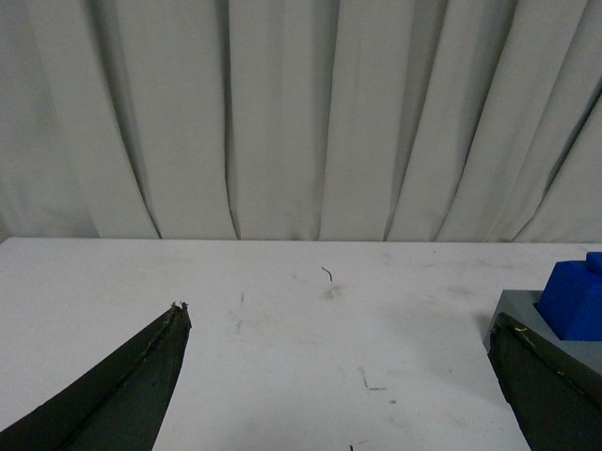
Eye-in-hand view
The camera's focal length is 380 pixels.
Determine the axial distance between the fingertips and the blue block. (Unit: cm) Digits only. Answer: 18.1
how far is the blue block off the gripper centerline, left or right, in cm? Digits only. Positive means right. Answer: 23.6
